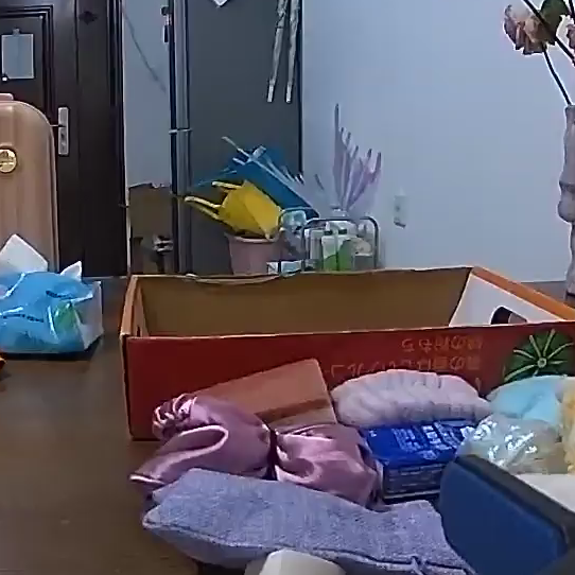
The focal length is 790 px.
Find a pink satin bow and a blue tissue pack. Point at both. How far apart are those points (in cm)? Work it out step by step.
Pink satin bow: pixel (203, 432), depth: about 39.8 cm
Blue tissue pack: pixel (25, 312), depth: about 70.8 cm
Gap across the image: about 16.2 cm
Depth gap = 70.8 - 39.8 = 31.0 cm
Distance = sqrt(gap across the image^2 + depth gap^2) = sqrt(16.2^2 + 31.0^2) = 35.0 cm
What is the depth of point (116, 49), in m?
5.038
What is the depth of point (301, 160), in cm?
345.1
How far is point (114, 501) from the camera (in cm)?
42.7
